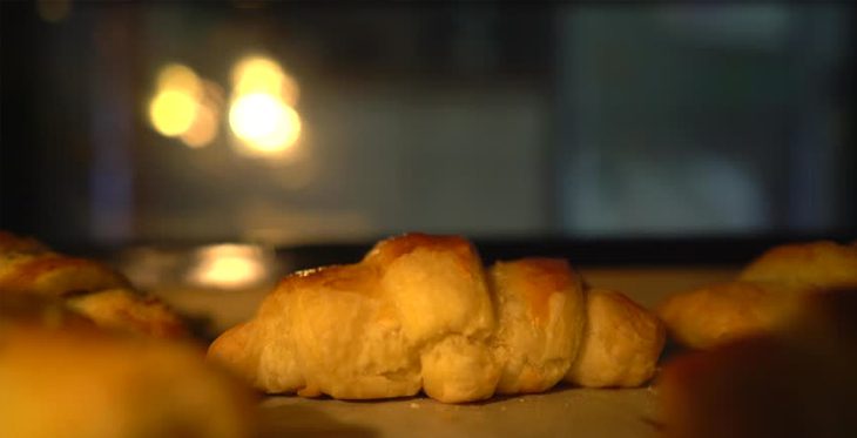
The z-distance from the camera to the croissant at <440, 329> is 29.5 centimetres.
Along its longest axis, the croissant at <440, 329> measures 10.5 centimetres.
